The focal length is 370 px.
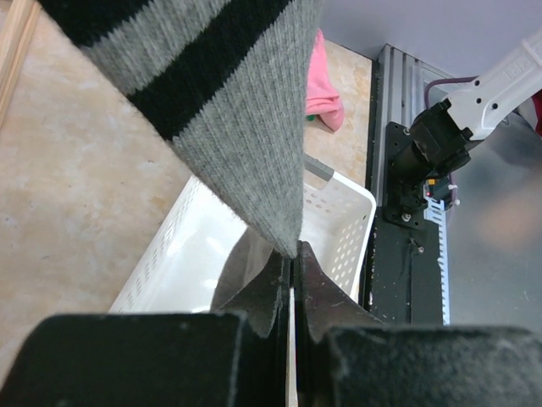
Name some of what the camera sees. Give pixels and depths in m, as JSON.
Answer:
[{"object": "grey striped sock", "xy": [224, 110], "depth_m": 0.069}]

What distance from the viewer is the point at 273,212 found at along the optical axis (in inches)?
3.71

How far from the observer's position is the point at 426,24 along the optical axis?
0.685 m

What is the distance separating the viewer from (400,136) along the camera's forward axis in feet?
2.036

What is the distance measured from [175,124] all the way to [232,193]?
22mm

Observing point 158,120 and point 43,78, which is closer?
point 158,120

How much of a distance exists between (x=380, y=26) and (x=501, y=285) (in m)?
0.529

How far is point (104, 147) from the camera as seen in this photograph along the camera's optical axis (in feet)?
1.495

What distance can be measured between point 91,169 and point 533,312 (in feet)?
2.202

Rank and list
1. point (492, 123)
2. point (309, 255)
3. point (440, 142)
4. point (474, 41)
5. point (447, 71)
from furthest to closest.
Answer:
point (447, 71) → point (474, 41) → point (440, 142) → point (492, 123) → point (309, 255)

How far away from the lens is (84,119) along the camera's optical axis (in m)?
0.464

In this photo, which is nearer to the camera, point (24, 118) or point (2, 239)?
point (2, 239)

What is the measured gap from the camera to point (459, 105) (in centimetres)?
44.6

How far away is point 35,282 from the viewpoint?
371 mm

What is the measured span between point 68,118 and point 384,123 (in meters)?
0.478

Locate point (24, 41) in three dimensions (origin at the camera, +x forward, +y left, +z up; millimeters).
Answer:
(473, 307, 202)

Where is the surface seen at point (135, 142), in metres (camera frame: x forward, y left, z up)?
(0.471, 0.171, 0.076)

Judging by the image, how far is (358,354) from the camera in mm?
32
